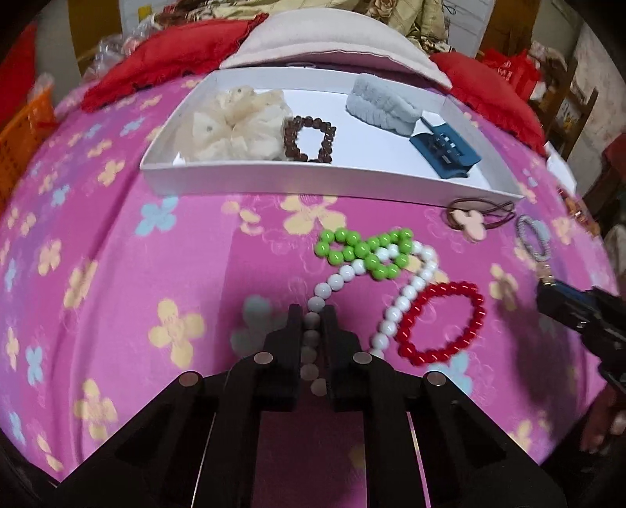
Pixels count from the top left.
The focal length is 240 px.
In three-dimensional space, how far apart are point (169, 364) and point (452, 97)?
roughly 57.4 cm
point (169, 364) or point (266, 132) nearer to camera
point (169, 364)
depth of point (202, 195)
roughly 16.5 cm
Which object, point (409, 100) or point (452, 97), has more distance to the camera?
point (452, 97)
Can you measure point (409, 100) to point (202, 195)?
roughly 21.9 cm
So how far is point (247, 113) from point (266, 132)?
roughly 4.3 cm
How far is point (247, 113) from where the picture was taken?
roughly 18.3 cm
